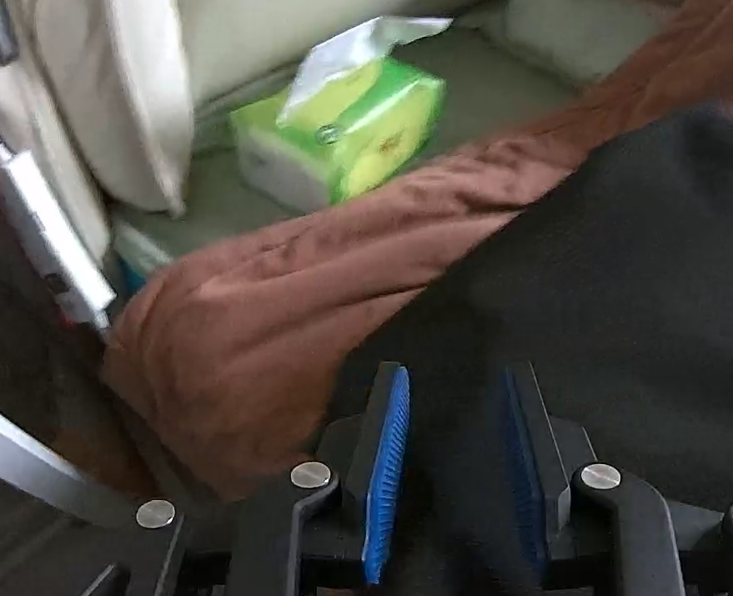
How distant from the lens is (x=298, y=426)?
0.235 metres

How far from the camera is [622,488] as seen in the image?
0.069m

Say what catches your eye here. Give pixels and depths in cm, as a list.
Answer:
- brown bedspread (296, 284): 27.7 cm

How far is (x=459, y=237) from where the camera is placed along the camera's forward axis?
0.308m

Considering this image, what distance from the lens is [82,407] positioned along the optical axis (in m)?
0.443

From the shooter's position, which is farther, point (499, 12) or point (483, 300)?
point (499, 12)

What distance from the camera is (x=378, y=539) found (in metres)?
0.076

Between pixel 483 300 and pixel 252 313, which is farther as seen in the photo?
pixel 252 313

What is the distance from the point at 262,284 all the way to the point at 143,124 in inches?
4.52

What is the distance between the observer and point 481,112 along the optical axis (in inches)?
15.82

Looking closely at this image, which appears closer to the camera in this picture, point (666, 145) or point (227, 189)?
point (666, 145)

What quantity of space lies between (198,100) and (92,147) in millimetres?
99

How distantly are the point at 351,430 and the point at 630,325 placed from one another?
0.113 metres

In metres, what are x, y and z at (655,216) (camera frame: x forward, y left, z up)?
(0.187, -0.120, 0.033)

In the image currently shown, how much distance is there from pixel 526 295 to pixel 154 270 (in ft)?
0.730

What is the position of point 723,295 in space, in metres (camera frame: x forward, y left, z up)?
(0.158, -0.133, -0.002)

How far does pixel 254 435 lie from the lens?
0.237 m

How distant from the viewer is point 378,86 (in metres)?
0.317
